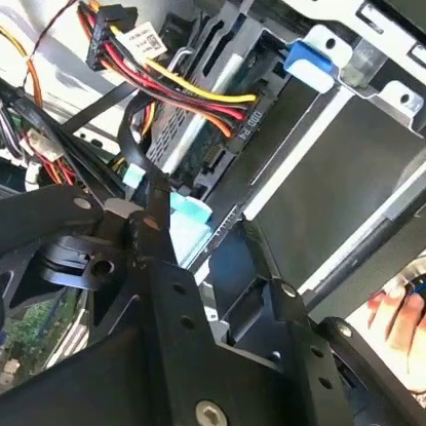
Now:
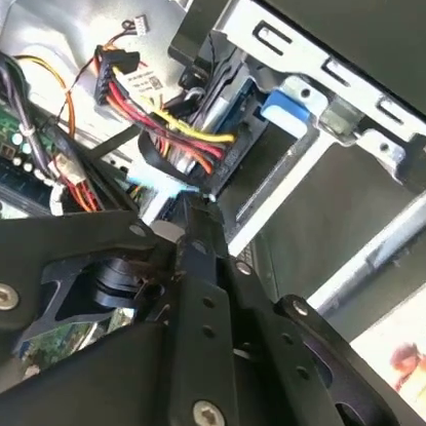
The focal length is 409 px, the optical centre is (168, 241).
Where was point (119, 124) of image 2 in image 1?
[86, 94]
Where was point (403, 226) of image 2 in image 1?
[422, 177]
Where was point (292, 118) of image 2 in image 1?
[319, 72]
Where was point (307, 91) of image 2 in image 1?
[332, 42]
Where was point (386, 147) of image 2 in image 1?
[406, 97]
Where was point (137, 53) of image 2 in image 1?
[134, 9]
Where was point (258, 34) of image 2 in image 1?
out of view
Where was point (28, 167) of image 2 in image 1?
out of view
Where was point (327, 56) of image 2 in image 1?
[363, 1]
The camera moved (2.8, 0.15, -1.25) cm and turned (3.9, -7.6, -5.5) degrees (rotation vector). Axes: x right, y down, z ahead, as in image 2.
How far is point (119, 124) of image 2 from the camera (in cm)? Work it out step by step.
Match in image 1: (86, 94)
Lens distortion: small
With the camera's turn undone = (86, 94) rotated by (-3.9, 7.6, 5.5) degrees = (155, 122)
Disparity in x = 155 - 119 = 36 px
Pixels from centre = 155 - 168 = -13 px
Depth = (focal length * move right - pixels from centre * move ahead) / disparity = (409 * 2.8 - (-13) * (-1.25)) / 36 = (1145.2 - 16.25) / 36 = 1128.95 / 36 = 31.4 cm
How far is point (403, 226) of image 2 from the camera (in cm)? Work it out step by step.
Match in image 1: (422, 177)
Lens distortion: small
With the camera's turn undone = (422, 177) rotated by (-3.9, 7.6, 5.5) degrees = (507, 230)
Disparity in x = 507 - 403 = 104 px
Pixels from centre = 507 - 168 = 339 px
Depth = (focal length * move right - pixels from centre * move ahead) / disparity = (409 * 2.8 - 339 * (-1.25)) / 104 = (1145.2 - (-423.75)) / 104 = 1568.95 / 104 = 15.1 cm
